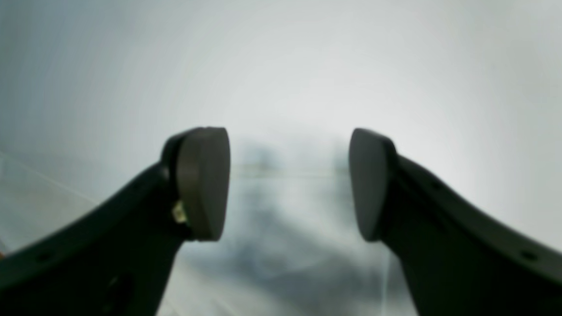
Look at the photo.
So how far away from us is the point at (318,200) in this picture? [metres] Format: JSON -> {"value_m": 0.166}
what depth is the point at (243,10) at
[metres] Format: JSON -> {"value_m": 0.195}
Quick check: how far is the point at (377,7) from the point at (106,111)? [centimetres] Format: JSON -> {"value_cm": 22.3}
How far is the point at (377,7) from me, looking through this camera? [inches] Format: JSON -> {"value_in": 6.4}
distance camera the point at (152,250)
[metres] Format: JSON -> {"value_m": 0.075}
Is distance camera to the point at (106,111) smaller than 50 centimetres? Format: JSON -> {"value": true}
